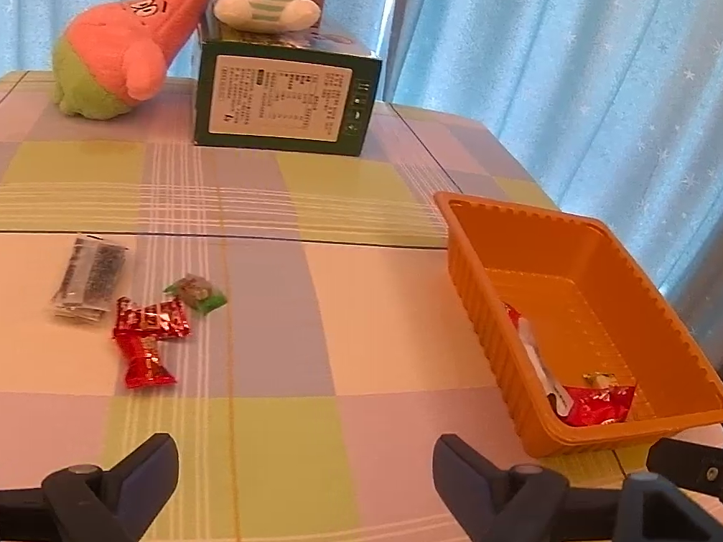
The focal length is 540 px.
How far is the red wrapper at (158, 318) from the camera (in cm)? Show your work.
True size: about 5.0 cm
Edges: (117, 317), (188, 319)
Size in pixels = sqrt((188 - 117)^2 + (319 - 317)^2) = 71 px
Distance from the camera = focal length * true size / size in pixels = 540 * 5.0 / 71 = 38.0 cm
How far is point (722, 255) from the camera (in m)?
1.00
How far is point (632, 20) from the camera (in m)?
0.69
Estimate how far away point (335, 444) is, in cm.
33.2
